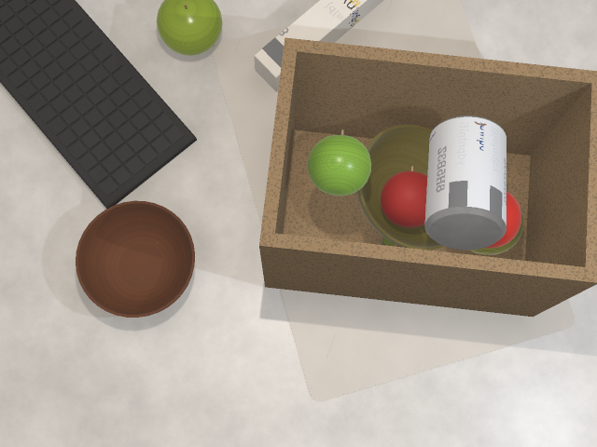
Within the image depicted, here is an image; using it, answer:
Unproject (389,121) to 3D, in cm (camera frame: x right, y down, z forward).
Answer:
(10.0, -11.2, 98.9)

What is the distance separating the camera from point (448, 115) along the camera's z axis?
3.122 ft

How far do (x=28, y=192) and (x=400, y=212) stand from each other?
429 millimetres

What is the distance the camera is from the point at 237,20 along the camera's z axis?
1087mm

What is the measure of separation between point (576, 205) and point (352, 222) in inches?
10.68

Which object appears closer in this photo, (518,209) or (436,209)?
(436,209)

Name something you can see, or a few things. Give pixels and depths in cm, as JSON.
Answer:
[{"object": "can", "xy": [466, 183], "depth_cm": 81.5}, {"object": "keyboard", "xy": [87, 97], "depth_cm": 104.6}]

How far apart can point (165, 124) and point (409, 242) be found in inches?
12.37

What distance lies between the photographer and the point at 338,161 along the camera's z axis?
0.86m

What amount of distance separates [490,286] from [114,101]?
1.574ft

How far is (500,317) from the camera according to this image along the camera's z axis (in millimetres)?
1004

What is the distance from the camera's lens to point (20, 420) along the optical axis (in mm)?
973

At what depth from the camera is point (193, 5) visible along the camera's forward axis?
101.4 cm

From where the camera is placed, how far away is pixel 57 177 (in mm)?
1038

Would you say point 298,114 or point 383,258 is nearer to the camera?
point 383,258

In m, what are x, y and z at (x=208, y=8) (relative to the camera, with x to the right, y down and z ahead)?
(-0.102, -0.243, 1.019)

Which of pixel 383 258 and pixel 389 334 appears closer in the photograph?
pixel 383 258

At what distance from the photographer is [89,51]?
1.06 m
